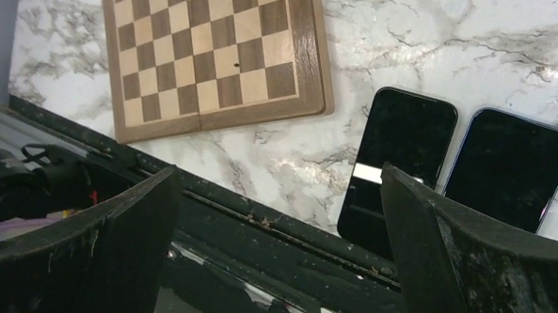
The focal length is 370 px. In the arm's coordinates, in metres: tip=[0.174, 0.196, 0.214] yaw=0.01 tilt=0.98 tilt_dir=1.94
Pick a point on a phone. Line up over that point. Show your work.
Phone: pixel (513, 160)
Spot straight below the gripper: (393, 152)
Error right in the picture: about 0.091 m
Error up in the picture: about -0.004 m
Picture right, in the arm's axes = (cos(yaw), sin(yaw)) = (cos(0.01), sin(0.01)) = (1.000, 0.010)
Picture up, in the arm's axes = (-sin(yaw), cos(yaw)) = (-0.010, 1.000)
Move = error right * picture right + error up * picture up = 0.091 * (1.000, 0.010) + (-0.004) * (-0.010, 1.000) = (0.091, -0.003) m
Goal = tip + move = (0.174, 0.196) + (0.091, -0.003) = (0.265, 0.193) m
Length of the move = sqrt(0.091^2 + (-0.003)^2) = 0.091 m
Already lined up (within 0.02 m)? 0.091 >= 0.02, so no
